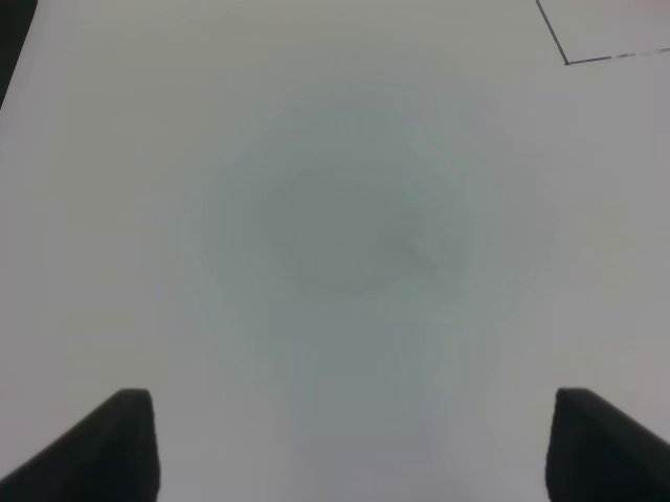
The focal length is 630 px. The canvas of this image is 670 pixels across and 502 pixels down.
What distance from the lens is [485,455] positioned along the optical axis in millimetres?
327

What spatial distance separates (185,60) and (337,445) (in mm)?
319

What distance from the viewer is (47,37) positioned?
20.39 inches

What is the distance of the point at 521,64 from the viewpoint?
0.470 m

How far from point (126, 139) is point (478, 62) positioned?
263mm

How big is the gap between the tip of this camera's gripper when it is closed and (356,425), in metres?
0.224

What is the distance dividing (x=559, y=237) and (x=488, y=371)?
100mm

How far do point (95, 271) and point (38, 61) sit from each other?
8.37 inches

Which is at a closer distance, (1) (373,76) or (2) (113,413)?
(2) (113,413)

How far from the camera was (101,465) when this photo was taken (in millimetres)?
96

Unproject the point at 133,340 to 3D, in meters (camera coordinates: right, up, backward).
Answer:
(-0.120, -0.050, -0.370)

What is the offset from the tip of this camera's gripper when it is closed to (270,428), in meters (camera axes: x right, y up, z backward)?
(-0.041, -0.063, -0.217)

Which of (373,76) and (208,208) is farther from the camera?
(373,76)

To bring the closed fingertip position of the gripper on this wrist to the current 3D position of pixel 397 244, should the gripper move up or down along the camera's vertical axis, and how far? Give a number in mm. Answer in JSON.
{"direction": "up", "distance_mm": 37}

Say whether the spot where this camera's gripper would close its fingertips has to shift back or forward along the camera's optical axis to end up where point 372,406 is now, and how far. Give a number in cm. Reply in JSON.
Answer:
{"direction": "forward", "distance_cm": 22.1}

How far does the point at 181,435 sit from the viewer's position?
34.1 centimetres

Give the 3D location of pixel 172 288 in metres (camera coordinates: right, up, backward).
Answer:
(-0.103, -0.020, -0.387)

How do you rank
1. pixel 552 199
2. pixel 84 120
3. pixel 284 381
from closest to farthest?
pixel 284 381 < pixel 552 199 < pixel 84 120

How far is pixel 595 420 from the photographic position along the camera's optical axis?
0.346 ft

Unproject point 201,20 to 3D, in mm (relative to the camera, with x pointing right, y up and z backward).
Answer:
(-113, 190, -517)

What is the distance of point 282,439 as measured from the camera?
0.337 m

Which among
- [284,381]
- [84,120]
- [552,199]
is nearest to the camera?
[284,381]

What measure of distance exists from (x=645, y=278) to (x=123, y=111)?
36.9 centimetres

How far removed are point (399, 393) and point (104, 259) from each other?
201 mm

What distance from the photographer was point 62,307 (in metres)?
0.383

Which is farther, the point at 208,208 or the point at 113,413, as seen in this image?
the point at 208,208

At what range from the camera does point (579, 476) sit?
110 mm
